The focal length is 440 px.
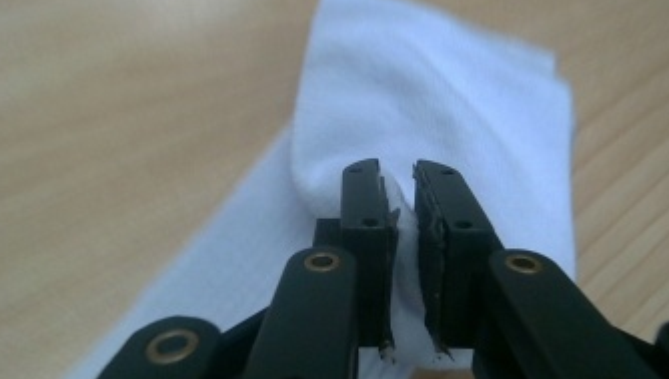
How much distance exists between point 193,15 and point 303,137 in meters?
0.071

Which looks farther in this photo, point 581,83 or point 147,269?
point 581,83

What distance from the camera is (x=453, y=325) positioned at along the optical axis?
0.083 meters

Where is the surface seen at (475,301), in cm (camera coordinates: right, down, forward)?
(2.7, 2.2, 8.2)

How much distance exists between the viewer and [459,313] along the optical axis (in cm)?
8.3

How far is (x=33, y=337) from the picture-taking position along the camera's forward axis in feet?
0.385

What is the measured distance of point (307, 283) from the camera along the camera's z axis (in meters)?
0.072

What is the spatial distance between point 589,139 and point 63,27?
189 mm

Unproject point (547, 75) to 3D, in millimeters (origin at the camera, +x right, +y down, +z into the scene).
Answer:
(79, -42, 157)

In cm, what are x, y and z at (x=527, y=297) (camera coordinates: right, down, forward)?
(3.0, 1.7, 6.5)

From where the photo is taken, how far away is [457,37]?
0.157m

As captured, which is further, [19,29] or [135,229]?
[19,29]

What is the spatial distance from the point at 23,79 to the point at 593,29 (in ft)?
0.685

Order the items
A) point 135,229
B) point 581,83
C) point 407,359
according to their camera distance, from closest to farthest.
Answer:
point 407,359 < point 135,229 < point 581,83

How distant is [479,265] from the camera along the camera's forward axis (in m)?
0.081

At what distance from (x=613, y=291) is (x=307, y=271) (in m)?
0.105

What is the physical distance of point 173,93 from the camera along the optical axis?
0.494ft

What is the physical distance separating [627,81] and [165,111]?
0.554 feet

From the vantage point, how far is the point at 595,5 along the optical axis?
0.176 m

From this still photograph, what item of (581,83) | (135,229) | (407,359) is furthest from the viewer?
(581,83)

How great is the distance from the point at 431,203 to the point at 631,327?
83mm

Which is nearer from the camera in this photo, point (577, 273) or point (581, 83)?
point (577, 273)

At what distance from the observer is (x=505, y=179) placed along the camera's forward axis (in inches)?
5.14
